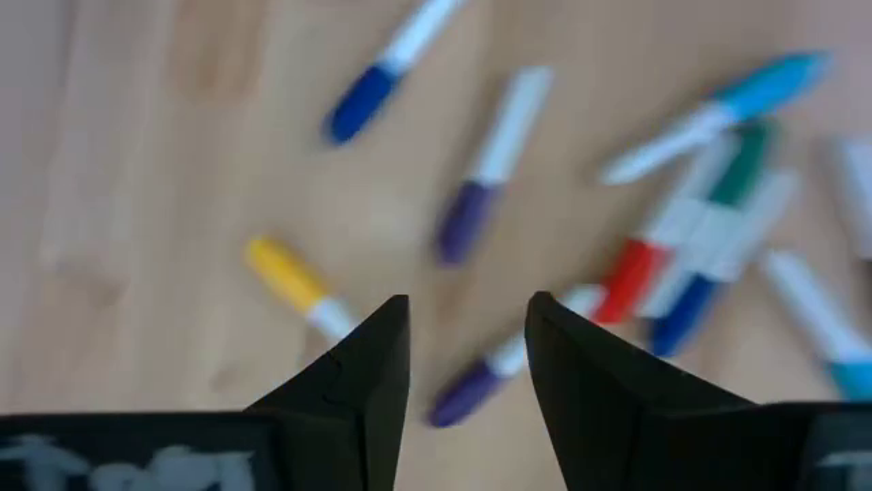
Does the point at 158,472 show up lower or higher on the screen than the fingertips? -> lower
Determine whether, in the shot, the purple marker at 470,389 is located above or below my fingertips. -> below
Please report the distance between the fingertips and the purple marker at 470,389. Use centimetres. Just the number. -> 8.3
